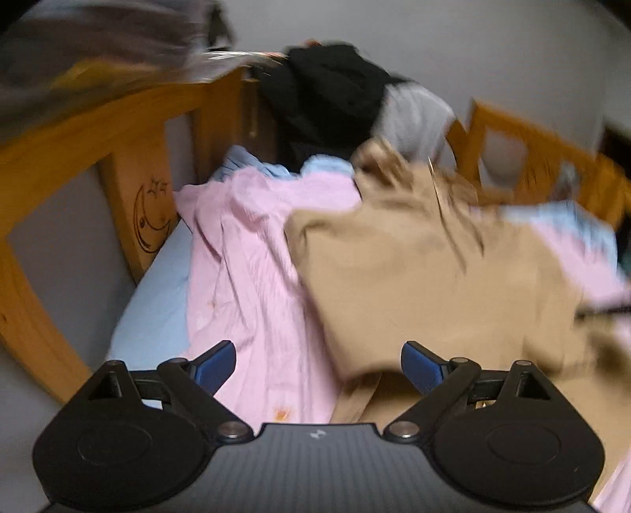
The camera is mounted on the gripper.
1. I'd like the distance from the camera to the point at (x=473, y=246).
Around 44.0 cm.
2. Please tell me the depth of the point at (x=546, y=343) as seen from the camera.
Around 30.6 cm.
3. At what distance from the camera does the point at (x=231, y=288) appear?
Around 31.1 cm.
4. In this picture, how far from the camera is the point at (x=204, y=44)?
Around 32.5 cm.
